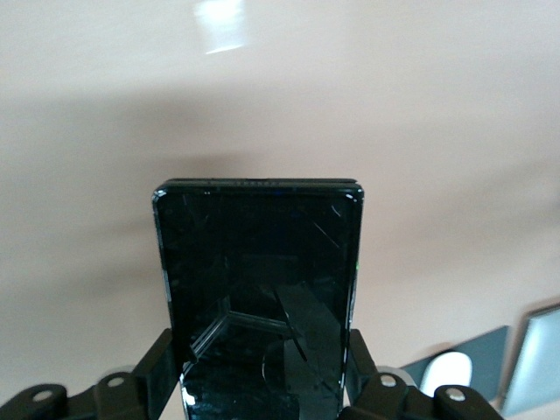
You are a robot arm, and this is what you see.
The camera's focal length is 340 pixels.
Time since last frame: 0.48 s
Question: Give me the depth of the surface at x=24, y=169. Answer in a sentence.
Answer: The depth of the surface at x=24, y=169 is 22.7 cm.

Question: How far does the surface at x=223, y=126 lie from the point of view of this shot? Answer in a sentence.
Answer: The surface at x=223, y=126 is at a depth of 25.2 cm.

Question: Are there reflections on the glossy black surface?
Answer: Yes, there are.

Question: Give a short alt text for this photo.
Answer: A glossy black rectangular object stands between two dark gripper fingers in front of a pale, blank surface.

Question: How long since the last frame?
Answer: 0.48 s

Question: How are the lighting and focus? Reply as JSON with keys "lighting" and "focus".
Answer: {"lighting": "uneven, with soft shadows and a bright patch at the top", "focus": "slightly soft"}

